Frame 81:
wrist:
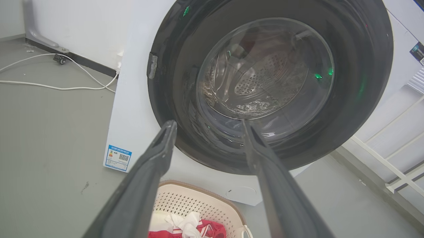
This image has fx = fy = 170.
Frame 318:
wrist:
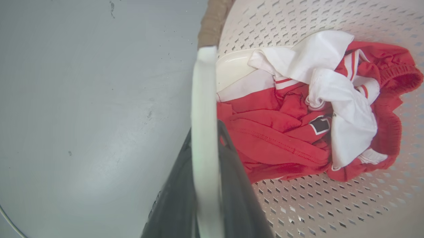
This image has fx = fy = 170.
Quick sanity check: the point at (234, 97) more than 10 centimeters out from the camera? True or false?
True.
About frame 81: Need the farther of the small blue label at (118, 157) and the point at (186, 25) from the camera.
The small blue label at (118, 157).
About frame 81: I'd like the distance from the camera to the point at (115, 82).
95.2 centimeters.
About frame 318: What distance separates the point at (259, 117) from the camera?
21.6 centimeters.
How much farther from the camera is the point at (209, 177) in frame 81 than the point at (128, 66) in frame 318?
25.6 centimeters.
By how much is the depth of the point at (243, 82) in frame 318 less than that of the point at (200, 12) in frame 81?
3.9 centimeters.
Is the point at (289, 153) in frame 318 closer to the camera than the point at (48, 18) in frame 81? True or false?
True.
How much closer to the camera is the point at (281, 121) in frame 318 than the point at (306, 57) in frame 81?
14.0 centimeters.
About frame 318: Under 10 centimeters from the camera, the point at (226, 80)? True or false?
False.
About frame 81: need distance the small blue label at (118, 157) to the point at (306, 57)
59.4 centimeters.
